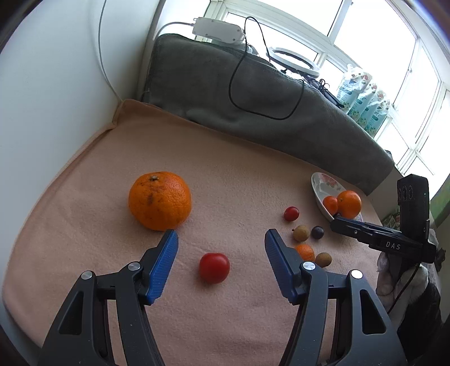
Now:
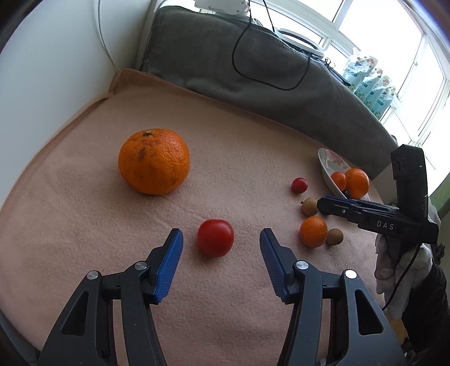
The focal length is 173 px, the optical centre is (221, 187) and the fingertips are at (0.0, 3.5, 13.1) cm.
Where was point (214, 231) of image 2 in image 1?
[213, 263]
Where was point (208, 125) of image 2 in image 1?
[207, 158]
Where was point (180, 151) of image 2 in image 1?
[182, 195]
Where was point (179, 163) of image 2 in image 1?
[182, 205]
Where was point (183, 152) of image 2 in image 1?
[185, 195]
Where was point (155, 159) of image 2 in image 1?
[161, 204]
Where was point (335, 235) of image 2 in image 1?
[323, 258]
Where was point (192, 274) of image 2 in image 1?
[196, 297]
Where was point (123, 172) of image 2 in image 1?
[134, 212]
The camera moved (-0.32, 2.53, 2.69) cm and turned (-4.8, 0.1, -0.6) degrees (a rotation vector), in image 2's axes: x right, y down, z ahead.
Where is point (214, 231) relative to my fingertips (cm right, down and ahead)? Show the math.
Same point in image 1: (213, 263)
Lens distortion: too large to triangulate
Depth by eye: about 13.5 cm
Right of the camera = (x - centre x) * depth / focal length = (214 - 221) * 13.5 / 173 = -0.5 cm
Down from the camera = (y - centre y) * depth / focal length = (231 - 187) * 13.5 / 173 = 3.4 cm
Offset = (right, down, depth) - fingertips = (-0.5, 3.4, 13.5) - (0.0, 3.5, 13.1) = (-0.5, -0.1, 0.4) cm
Would closing now pinch that exact spot? yes
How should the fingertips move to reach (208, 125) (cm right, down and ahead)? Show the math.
Same point in image 1: (207, 158)
Lens distortion: too large to triangulate
Depth by eye: about 27.9 cm
Right of the camera: about -2.3 cm
Down from the camera: about -10.3 cm
Offset = (right, down, depth) - fingertips = (-2.3, -10.3, 27.9) - (0.0, 3.5, 13.1) = (-2.3, -13.8, 14.8) cm
Would closing now pinch that exact spot? no
